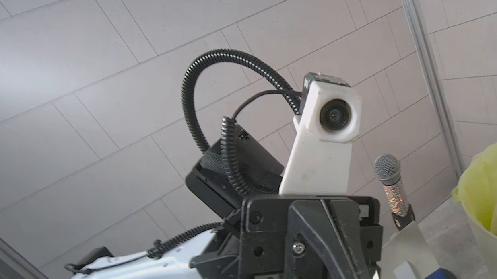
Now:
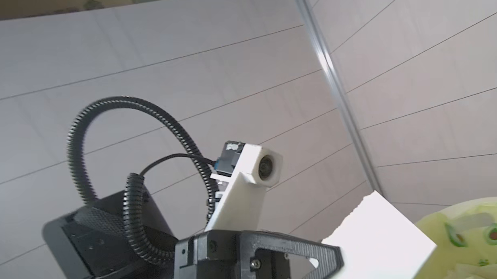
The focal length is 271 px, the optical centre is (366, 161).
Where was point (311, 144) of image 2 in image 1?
[372, 51]
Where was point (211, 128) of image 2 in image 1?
[270, 33]
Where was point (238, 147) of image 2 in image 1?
moved
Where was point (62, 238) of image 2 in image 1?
moved
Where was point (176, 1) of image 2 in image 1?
out of view
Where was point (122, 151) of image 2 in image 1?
[192, 52]
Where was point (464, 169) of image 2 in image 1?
out of view
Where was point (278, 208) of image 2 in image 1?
hidden
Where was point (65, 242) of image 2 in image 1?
moved
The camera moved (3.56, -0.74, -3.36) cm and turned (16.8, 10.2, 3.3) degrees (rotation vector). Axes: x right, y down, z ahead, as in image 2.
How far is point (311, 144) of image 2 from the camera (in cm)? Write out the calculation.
Match in image 1: (372, 51)
Lens distortion: small, but non-square pixels can throw off triangulation
Estimated depth ≈ 81.5 cm
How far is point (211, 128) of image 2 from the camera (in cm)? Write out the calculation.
Match in image 1: (270, 33)
Lens distortion: small, but non-square pixels can throw off triangulation
Estimated depth ≈ 67.9 cm
